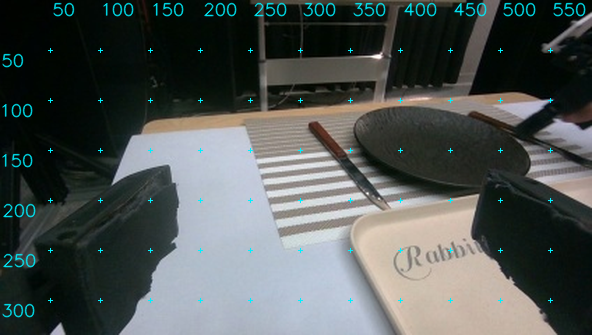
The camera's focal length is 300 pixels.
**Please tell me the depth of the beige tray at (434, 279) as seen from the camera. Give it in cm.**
I'd say 23.1cm.

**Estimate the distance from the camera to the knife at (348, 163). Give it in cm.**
That's 36.2cm.

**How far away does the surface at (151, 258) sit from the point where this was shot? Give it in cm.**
The depth is 7.7cm.

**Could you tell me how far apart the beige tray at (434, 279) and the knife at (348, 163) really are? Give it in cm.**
Roughly 16.5cm in a straight line.

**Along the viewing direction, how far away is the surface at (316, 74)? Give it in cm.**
It's about 182.0cm away.

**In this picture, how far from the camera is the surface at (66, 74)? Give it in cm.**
117.2cm from the camera.

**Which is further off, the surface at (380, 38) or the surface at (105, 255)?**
Probably the surface at (380, 38).

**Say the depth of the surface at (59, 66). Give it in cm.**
Depth: 115.6cm.

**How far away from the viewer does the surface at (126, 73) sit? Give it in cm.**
About 126.9cm.

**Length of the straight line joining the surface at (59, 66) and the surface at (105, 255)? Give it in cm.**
Looks like 145.8cm.

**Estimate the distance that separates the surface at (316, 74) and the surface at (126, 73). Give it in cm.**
Looks like 101.4cm.

